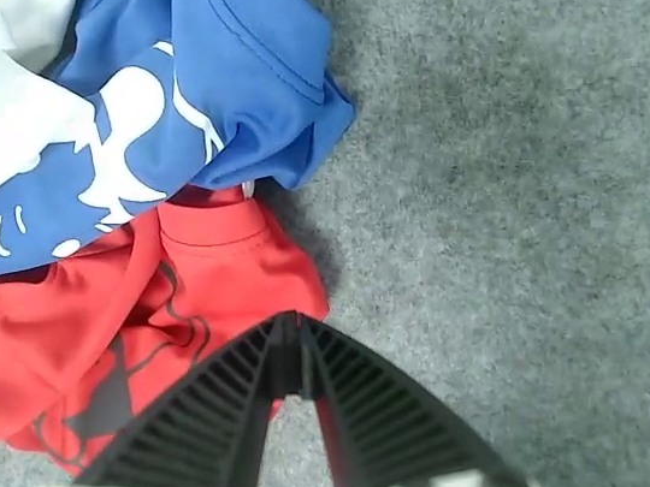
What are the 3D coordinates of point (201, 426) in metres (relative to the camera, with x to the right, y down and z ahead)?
(-0.021, 0.031, 0.093)

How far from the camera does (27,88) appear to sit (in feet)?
0.66

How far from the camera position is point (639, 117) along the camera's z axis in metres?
0.23

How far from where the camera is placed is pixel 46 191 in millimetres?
211

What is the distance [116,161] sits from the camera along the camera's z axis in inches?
7.85

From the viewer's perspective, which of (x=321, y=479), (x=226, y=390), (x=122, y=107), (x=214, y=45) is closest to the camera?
(x=226, y=390)

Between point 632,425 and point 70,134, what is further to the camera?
point 632,425

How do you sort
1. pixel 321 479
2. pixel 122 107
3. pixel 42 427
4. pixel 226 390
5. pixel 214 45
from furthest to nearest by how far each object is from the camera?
pixel 321 479 → pixel 42 427 → pixel 122 107 → pixel 214 45 → pixel 226 390

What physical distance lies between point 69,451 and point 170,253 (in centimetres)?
9.1

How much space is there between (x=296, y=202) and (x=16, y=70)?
0.395ft

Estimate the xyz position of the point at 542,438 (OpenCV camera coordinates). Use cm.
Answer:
(9.5, 8.5, 23.8)

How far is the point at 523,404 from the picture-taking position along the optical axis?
0.24 m

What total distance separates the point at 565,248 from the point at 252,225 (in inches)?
5.30

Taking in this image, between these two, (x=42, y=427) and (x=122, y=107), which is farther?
(x=42, y=427)

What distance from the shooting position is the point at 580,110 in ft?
0.76

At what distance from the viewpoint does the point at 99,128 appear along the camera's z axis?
0.20 metres

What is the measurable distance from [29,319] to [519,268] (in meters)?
0.20

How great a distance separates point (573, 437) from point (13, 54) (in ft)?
0.93

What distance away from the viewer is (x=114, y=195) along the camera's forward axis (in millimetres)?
201

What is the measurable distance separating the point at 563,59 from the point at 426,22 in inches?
2.39

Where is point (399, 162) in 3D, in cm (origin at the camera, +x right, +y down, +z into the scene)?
(3.3, -3.6, 24.1)

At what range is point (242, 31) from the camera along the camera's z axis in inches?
6.99

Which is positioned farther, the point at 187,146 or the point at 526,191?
the point at 526,191
